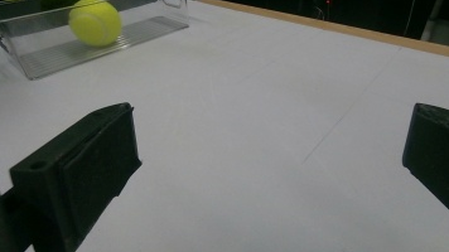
the tennis ball near 93,15 grip opening (centimeters) ... 6.6
